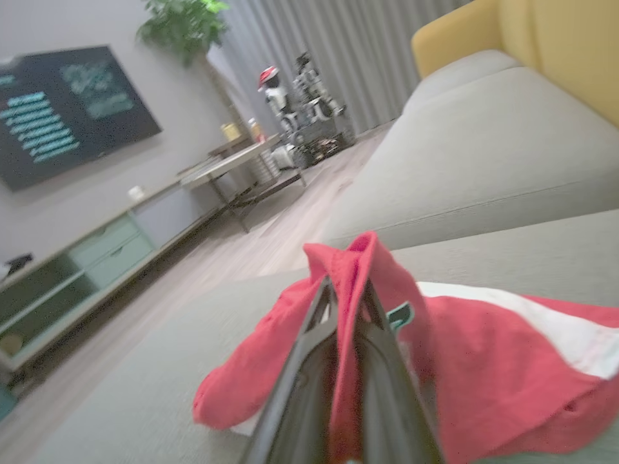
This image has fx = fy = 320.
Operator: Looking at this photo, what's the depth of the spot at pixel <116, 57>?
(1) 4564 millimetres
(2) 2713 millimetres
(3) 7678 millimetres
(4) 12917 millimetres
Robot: (2) 2713 millimetres
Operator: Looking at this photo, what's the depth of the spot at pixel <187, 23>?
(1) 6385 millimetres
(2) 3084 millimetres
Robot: (2) 3084 millimetres
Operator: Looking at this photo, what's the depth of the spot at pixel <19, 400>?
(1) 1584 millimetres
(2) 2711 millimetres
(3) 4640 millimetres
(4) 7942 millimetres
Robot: (1) 1584 millimetres
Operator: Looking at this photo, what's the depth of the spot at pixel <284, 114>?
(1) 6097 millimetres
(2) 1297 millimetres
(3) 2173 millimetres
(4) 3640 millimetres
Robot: (4) 3640 millimetres
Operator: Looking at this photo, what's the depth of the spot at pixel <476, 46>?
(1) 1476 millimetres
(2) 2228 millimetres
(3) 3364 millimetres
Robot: (2) 2228 millimetres
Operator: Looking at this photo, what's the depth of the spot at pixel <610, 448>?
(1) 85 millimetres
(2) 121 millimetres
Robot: (2) 121 millimetres
